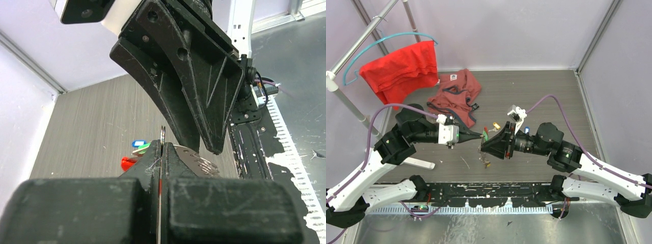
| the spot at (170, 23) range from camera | 13.4 centimetres |
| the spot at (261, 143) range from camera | 48.5 centimetres |
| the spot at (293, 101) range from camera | 51.0 centimetres |
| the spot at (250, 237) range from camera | 2.9 centimetres |
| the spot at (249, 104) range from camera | 54.2 centimetres |
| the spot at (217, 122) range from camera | 15.6 centimetres |
